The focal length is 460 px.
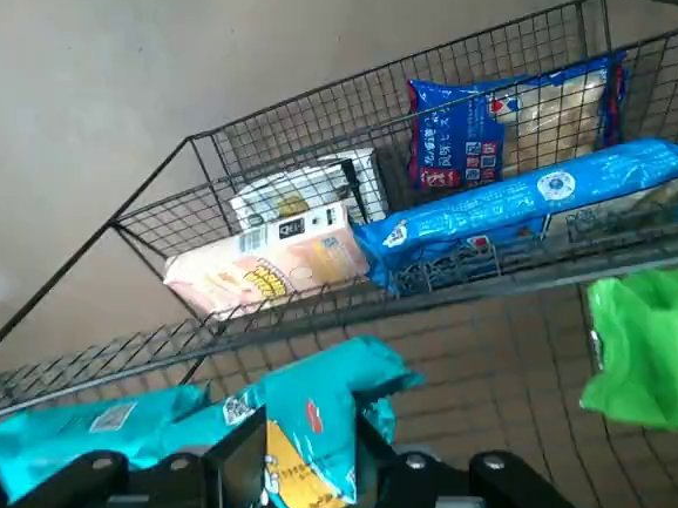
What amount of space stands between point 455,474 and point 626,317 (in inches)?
3.08

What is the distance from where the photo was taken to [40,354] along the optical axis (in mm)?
692

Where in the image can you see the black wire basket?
(194, 151)

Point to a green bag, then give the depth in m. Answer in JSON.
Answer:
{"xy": [653, 350], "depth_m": 0.134}

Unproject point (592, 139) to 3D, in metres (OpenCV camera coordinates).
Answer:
(0.236, -0.107, 0.421)

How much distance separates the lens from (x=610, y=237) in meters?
0.294

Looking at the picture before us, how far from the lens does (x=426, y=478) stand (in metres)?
0.098

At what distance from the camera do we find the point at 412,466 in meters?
0.103

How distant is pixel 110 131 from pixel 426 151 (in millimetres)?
375

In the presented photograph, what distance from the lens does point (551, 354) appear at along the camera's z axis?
54.5 centimetres

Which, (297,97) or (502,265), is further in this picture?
(297,97)

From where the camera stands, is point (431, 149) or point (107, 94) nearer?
point (431, 149)

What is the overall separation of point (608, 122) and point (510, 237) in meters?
0.199

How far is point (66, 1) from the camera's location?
0.500 meters

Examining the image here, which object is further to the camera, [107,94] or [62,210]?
[62,210]

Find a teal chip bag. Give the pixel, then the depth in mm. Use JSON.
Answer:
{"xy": [313, 420], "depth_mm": 138}

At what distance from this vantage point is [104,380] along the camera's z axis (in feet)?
0.621

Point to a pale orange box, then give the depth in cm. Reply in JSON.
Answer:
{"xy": [264, 270], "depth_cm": 35.6}

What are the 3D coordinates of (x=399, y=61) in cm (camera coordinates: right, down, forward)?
(5.9, -18.8, 44.3)

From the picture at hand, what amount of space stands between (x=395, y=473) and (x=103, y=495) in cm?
6.2

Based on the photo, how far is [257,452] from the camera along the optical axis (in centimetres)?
12.9
